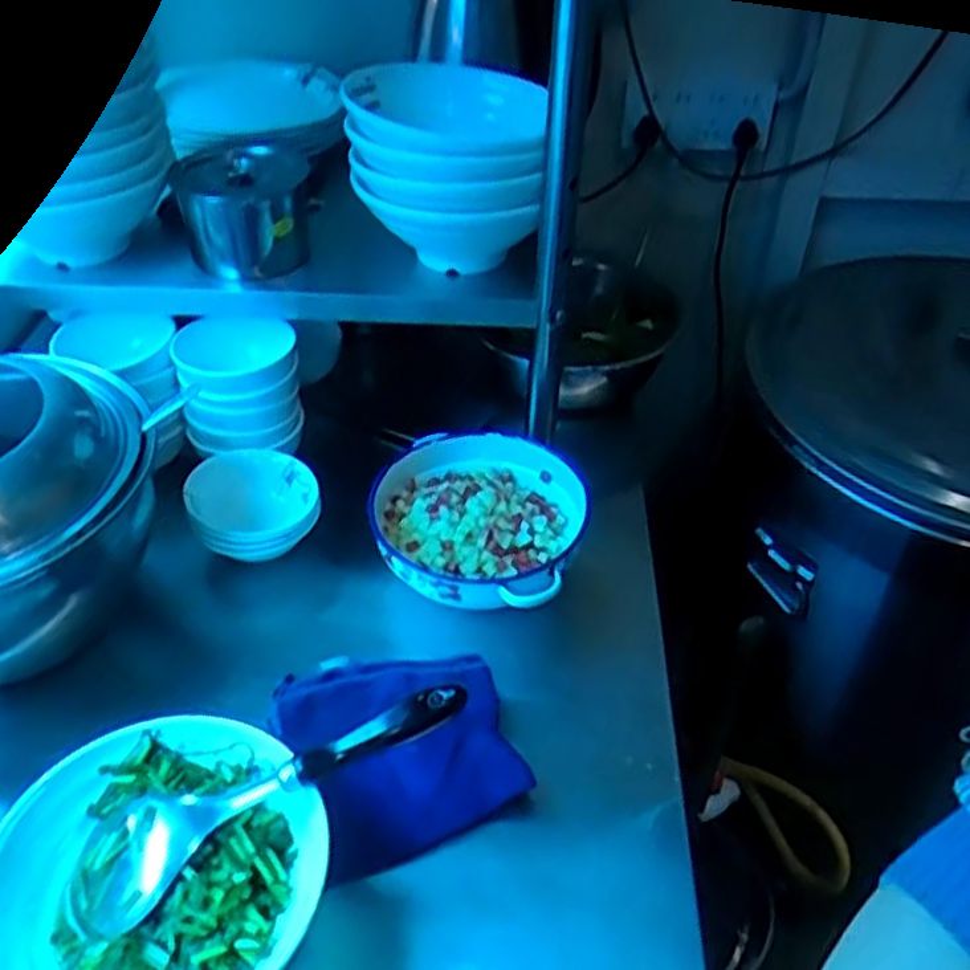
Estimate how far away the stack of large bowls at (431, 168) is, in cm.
79.2
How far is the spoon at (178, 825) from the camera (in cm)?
55.0
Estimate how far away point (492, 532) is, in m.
0.76
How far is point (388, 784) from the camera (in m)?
0.65
